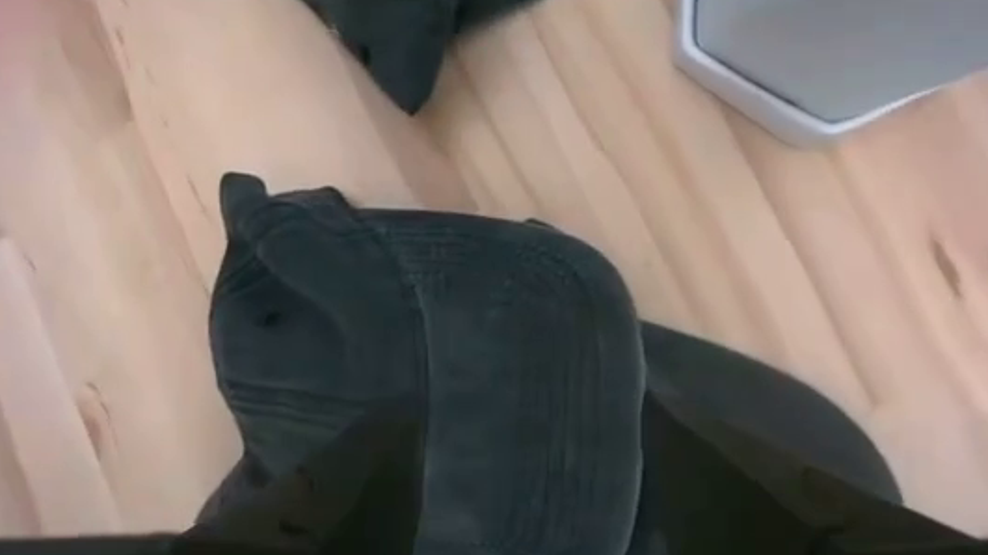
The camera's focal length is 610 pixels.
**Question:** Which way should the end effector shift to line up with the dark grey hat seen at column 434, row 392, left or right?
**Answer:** Left.

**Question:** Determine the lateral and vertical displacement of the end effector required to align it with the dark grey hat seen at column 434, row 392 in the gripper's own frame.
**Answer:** 2.8 centimetres left and 4.7 centimetres down.

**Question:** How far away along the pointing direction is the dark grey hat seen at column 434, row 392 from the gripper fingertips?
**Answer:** 9.7 centimetres.

